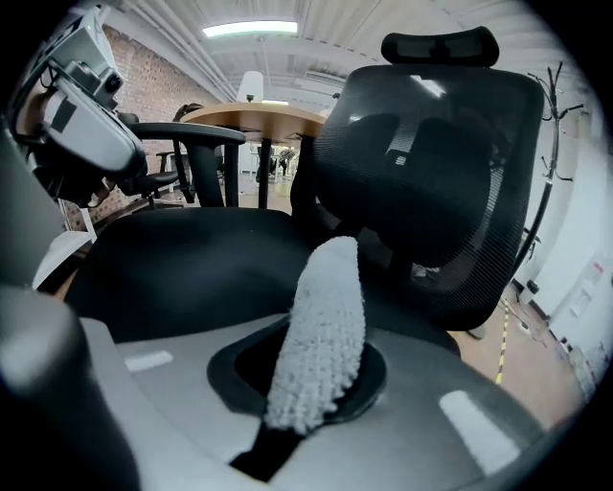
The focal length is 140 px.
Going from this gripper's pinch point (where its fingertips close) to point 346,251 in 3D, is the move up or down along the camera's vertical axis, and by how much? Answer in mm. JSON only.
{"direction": "up", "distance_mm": 46}

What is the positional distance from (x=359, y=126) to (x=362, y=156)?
0.292 feet

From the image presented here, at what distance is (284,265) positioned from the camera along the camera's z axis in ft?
0.641

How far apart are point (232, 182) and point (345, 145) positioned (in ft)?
2.084

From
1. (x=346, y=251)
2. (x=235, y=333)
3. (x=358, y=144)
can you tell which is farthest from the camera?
(x=358, y=144)

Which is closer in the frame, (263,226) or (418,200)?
(418,200)

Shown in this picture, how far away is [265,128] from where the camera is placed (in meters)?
0.515

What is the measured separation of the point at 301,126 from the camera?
443 mm

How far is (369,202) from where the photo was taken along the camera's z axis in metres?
0.239

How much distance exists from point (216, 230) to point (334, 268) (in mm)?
210

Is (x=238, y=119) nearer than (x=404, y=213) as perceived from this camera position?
No

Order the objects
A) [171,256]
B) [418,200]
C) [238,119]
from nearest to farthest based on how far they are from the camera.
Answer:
[171,256] → [418,200] → [238,119]

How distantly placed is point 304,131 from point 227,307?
26.92 inches

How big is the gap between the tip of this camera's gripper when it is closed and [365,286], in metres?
0.134

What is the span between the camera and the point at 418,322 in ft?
0.493

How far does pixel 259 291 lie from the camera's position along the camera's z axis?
0.471 ft

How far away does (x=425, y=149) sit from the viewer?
168 millimetres

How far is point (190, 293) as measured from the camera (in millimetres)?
112

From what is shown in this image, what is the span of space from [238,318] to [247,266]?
0.073 metres

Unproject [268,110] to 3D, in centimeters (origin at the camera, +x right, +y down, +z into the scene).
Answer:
(-10.1, -37.2, 31.6)

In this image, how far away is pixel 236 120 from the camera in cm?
39.2

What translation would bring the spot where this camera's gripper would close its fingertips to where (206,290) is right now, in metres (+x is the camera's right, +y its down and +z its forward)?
(-0.090, -0.007, 0.016)

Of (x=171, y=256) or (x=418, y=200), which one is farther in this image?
(x=418, y=200)

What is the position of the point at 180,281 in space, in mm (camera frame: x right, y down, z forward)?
(-127, 40, 119)

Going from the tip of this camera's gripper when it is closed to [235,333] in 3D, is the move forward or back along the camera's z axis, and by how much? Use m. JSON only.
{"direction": "back", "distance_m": 0.039}

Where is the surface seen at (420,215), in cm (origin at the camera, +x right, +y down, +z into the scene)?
(17.2, -4.1, 17.8)

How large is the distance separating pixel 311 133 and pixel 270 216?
0.476m
